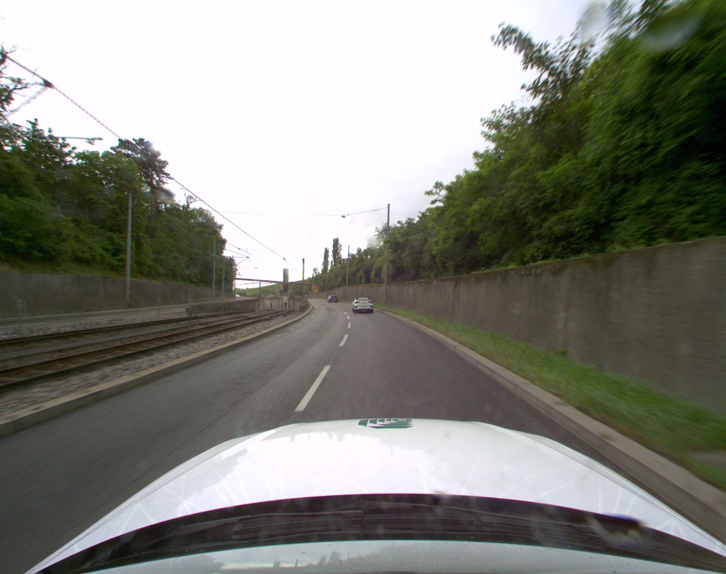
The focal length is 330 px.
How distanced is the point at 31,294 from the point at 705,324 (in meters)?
33.0

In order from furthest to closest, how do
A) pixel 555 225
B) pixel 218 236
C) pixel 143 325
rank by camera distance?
1. pixel 218 236
2. pixel 143 325
3. pixel 555 225

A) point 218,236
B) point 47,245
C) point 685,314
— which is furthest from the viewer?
point 218,236

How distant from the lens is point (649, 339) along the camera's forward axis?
4196mm

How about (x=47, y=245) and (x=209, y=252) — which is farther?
(x=209, y=252)

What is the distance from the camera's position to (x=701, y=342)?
3.48 meters

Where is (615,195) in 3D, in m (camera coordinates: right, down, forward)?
(6.24, -2.22, 7.78)

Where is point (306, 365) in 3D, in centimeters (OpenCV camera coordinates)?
(-124, 176, 745)

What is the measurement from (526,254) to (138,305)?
38377 mm

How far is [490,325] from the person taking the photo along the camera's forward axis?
32.9 feet

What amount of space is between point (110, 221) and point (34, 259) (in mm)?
12835

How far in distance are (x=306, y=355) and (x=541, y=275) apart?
612 centimetres

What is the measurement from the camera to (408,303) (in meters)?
25.8

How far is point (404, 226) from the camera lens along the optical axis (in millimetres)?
34320

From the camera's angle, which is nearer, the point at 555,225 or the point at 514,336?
the point at 514,336

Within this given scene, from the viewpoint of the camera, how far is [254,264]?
42567mm

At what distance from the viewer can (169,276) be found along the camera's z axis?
49.2m

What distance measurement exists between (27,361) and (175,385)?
5796 mm

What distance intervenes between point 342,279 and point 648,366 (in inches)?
3015

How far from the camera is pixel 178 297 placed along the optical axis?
45.9m

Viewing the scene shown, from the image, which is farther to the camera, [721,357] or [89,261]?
[89,261]

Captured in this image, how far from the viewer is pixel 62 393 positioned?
5181mm

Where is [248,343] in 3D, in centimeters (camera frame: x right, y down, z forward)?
(-386, 189, 1134)
